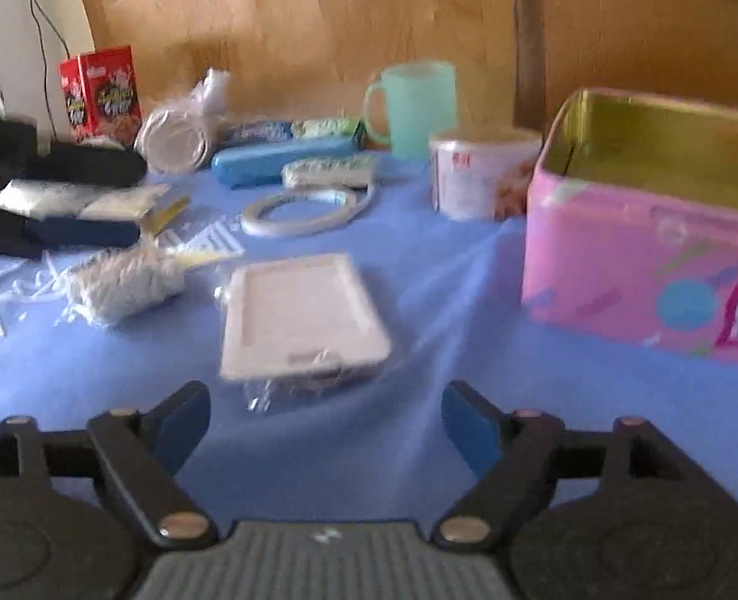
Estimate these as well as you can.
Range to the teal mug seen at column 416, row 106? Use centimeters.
It's about 44.0cm away.
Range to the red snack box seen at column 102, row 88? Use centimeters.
It's about 49.7cm away.
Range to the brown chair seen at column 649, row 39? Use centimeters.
It's about 37.1cm away.
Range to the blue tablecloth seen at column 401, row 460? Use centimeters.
It's about 14.4cm away.
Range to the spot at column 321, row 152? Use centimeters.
It's about 42.5cm away.
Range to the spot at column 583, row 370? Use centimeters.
It's about 17.3cm away.
